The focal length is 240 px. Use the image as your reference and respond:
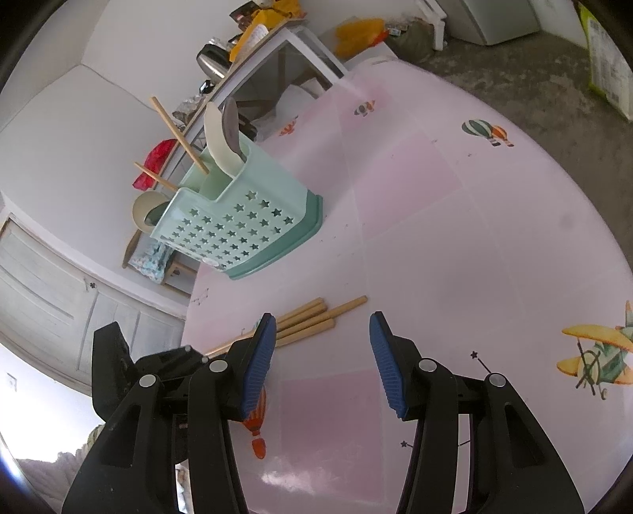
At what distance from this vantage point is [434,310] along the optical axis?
0.445ft

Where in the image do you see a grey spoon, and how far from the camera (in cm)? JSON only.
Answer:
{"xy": [232, 123], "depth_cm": 16.7}

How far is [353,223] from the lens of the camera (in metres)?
0.221

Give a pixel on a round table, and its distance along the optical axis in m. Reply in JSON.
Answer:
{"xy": [494, 245], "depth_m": 0.122}

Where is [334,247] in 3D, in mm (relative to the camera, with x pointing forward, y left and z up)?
(223, -10, 11)

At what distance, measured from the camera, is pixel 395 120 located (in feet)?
0.808

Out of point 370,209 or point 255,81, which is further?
point 255,81

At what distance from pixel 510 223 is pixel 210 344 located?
1.180ft

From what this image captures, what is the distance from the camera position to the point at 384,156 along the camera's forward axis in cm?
23.1

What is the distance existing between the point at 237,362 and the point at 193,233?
0.667ft

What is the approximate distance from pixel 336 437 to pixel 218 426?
12.0cm

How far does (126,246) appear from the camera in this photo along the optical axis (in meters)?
1.263

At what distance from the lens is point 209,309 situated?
0.350 m

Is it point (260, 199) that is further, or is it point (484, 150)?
point (260, 199)

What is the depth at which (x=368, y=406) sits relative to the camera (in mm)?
134

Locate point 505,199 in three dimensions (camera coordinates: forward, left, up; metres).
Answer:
(0.126, -0.122, 0.040)

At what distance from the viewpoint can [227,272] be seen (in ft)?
1.050

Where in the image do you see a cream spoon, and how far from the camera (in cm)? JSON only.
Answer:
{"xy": [215, 137], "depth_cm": 15.9}

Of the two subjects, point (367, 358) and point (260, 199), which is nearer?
point (367, 358)

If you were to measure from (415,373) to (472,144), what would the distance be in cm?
18.4

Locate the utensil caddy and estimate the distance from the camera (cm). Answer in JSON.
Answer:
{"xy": [237, 221], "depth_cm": 22.9}
